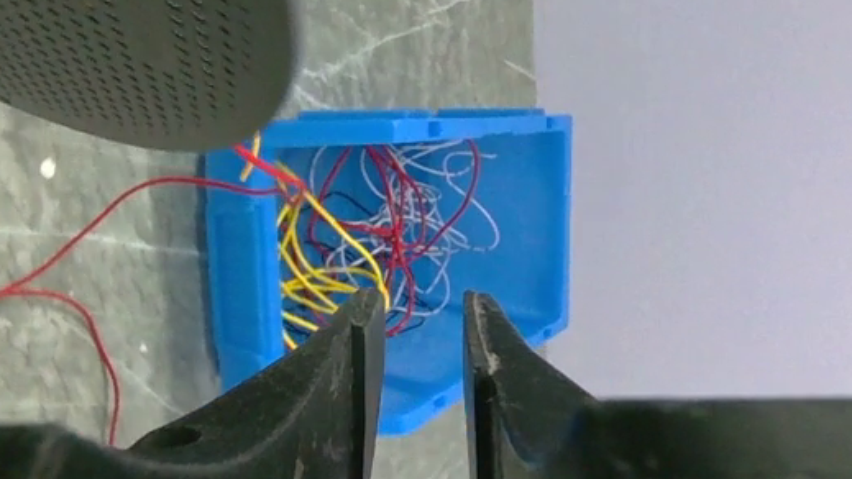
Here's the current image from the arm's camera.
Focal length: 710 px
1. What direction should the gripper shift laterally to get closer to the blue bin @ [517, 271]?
right
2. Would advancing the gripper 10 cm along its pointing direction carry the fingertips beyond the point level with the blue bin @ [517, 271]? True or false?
false
